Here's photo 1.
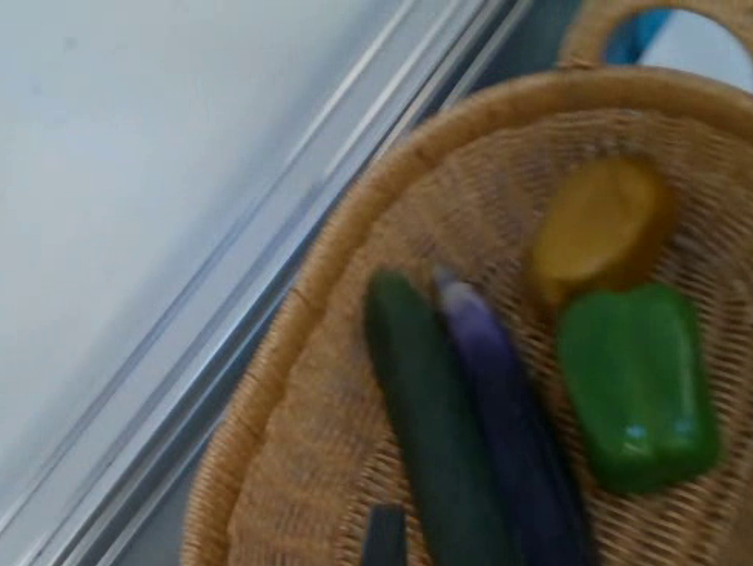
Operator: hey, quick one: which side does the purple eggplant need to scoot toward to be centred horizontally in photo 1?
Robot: left
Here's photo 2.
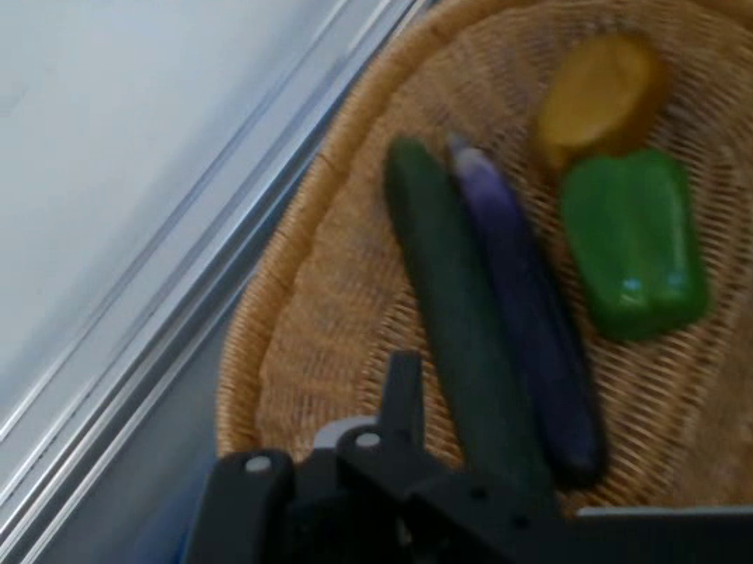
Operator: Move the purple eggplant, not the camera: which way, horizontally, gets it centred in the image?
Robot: left
